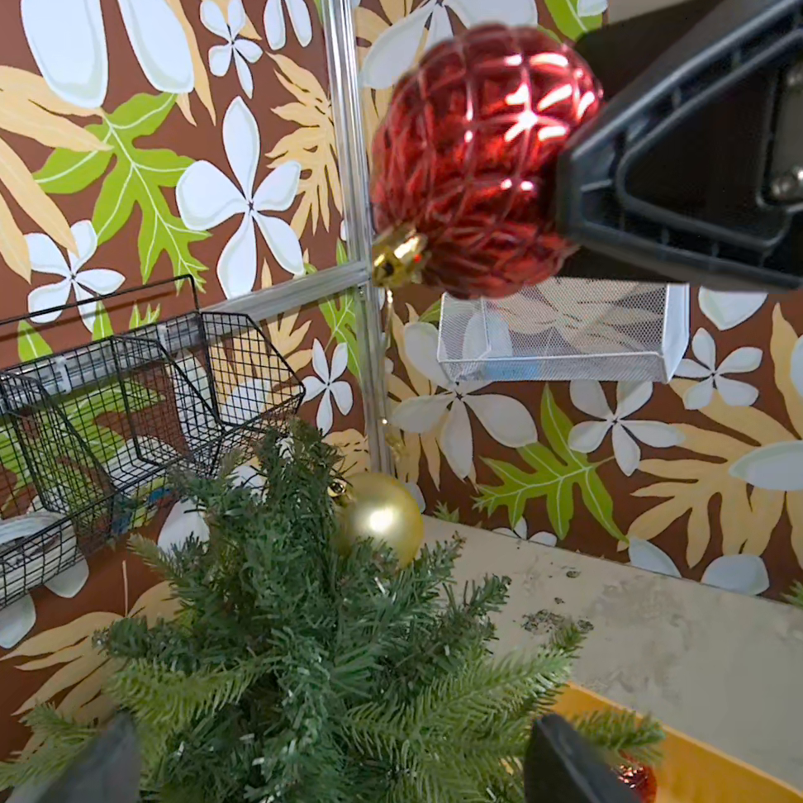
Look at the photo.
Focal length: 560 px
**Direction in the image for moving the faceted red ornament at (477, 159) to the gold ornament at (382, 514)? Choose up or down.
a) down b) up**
a

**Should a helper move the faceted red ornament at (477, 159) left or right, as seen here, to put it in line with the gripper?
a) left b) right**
a

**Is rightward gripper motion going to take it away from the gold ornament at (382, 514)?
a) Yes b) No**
b

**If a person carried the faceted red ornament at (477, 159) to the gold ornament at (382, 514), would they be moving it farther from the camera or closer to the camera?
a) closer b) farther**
b

